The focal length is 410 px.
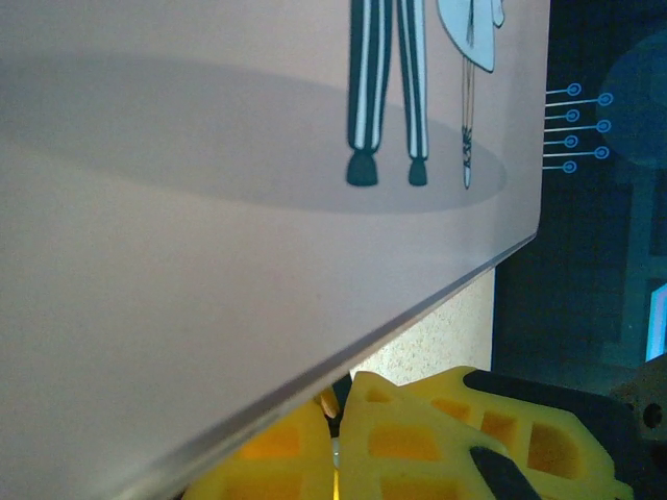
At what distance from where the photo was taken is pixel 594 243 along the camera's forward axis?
0.588 m

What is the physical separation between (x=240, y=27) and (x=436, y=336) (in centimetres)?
34.6

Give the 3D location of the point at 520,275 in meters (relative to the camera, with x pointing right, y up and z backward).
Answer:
(0.299, -0.042, -0.646)

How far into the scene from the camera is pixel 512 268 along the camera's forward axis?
652 millimetres

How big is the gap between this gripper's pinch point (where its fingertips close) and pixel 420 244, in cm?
4.3

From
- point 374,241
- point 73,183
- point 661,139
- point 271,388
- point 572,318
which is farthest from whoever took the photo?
point 572,318

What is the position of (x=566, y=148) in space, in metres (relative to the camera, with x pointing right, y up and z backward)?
(0.345, 0.150, -0.596)

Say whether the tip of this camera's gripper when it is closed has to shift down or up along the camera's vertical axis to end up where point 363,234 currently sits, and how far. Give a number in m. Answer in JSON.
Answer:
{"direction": "up", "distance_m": 0.037}

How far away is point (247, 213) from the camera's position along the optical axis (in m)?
0.060

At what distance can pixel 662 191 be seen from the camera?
54.2cm

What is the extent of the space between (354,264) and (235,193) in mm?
33

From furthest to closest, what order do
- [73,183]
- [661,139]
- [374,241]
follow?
[661,139]
[374,241]
[73,183]

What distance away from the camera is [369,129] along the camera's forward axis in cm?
8.3

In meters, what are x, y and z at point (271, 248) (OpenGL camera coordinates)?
(-0.010, 0.000, -0.065)

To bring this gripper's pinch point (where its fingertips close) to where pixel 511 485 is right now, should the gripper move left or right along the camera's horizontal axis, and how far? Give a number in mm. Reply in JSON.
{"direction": "right", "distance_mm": 22}

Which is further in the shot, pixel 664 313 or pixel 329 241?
pixel 664 313

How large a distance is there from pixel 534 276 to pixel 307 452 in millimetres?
658

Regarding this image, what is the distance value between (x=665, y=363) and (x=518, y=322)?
589 millimetres

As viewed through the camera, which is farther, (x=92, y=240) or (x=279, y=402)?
(x=279, y=402)

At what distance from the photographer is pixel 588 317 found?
60.2 cm

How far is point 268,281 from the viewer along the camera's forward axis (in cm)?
6.5

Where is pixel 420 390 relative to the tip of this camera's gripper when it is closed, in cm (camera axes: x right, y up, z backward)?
(2.2, -0.3, -1.3)

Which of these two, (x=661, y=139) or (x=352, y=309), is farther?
(x=661, y=139)

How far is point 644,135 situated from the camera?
0.547 m

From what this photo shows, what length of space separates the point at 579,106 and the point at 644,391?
59.7 cm

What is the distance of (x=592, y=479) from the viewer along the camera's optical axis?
0.085 m
